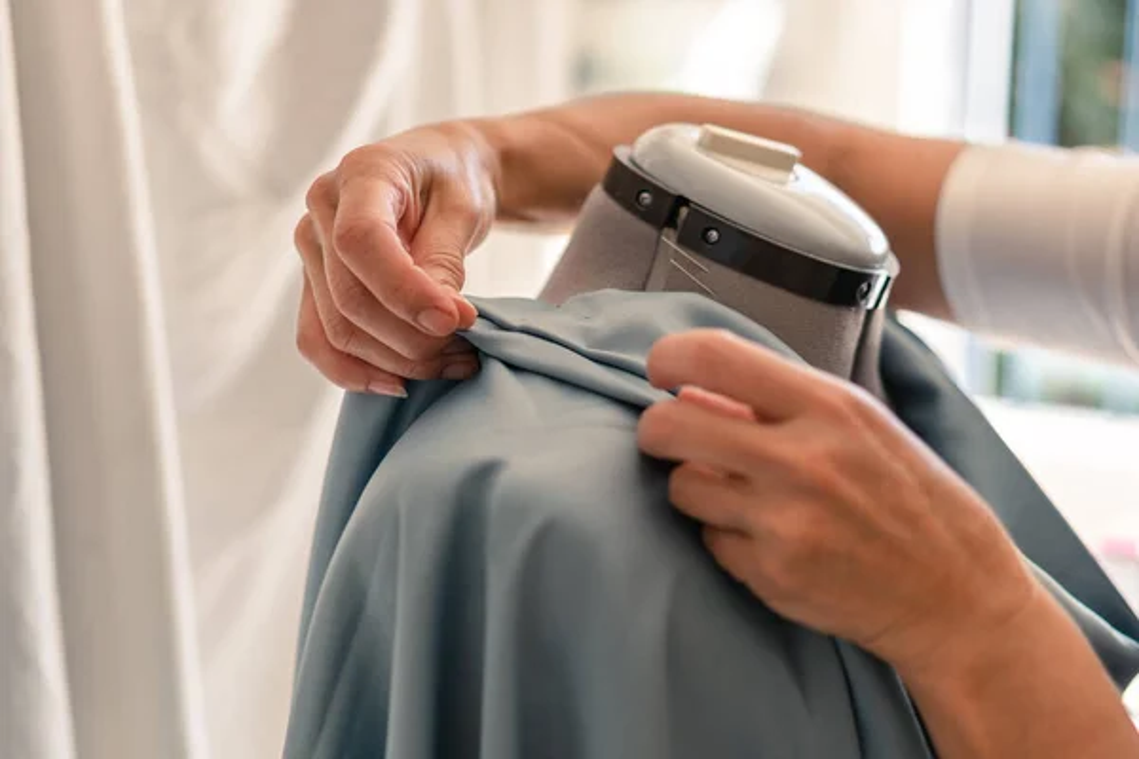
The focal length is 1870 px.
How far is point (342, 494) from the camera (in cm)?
70.6
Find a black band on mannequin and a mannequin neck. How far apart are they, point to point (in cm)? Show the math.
Black band on mannequin: at (739, 243), depth: about 69.6 cm
Mannequin neck: at (693, 272), depth: about 70.9 cm
Gap in the image plane: about 1.9 cm
Depth gap = 70.9 - 69.6 = 1.3 cm
Total distance = sqrt(gap in the image plane^2 + depth gap^2) = sqrt(1.9^2 + 1.3^2) = 2.3 cm
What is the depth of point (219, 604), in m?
1.05
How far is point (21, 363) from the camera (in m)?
0.76
